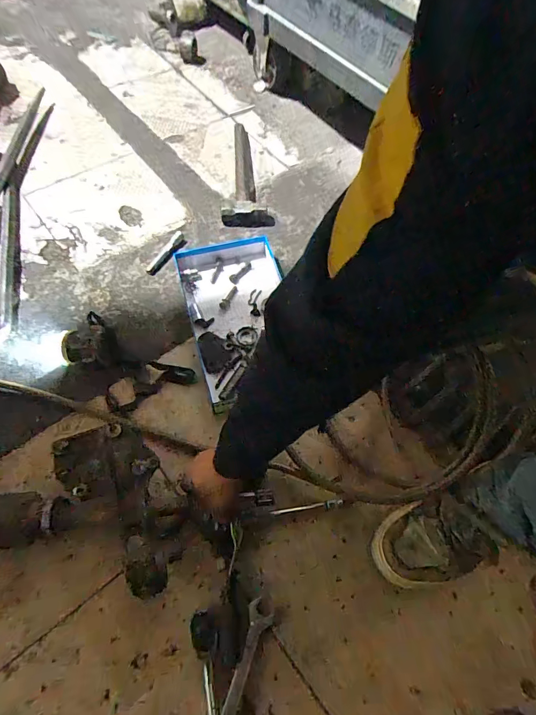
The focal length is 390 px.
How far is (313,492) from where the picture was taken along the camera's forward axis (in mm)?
632

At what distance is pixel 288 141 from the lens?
3.893ft

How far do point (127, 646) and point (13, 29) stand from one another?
2280 millimetres

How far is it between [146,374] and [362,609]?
53.1 centimetres

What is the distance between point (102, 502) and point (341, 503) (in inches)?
14.63

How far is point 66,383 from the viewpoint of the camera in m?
0.72

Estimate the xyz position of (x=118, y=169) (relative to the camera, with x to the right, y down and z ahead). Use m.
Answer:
(-0.412, -0.516, 1.062)

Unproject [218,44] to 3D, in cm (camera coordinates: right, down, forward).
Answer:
(-19.0, -121.6, 150.0)

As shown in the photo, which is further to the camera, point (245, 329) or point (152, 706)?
point (245, 329)

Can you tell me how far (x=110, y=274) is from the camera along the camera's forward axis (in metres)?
0.87

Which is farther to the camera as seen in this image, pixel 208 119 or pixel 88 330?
pixel 208 119

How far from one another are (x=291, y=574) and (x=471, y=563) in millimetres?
264

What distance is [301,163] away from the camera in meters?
1.10

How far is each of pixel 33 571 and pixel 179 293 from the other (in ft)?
1.79

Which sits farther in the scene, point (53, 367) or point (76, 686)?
point (53, 367)

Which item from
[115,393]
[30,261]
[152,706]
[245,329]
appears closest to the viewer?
[152,706]

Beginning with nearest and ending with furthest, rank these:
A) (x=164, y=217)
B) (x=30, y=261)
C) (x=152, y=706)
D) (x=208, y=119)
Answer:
1. (x=152, y=706)
2. (x=30, y=261)
3. (x=164, y=217)
4. (x=208, y=119)

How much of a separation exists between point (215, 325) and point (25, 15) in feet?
6.07

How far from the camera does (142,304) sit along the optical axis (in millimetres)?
824

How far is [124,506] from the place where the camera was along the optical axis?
580 mm

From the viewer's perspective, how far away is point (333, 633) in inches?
22.80

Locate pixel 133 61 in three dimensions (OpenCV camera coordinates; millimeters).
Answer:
(-535, -1172, 1533)

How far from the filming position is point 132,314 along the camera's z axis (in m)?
0.81
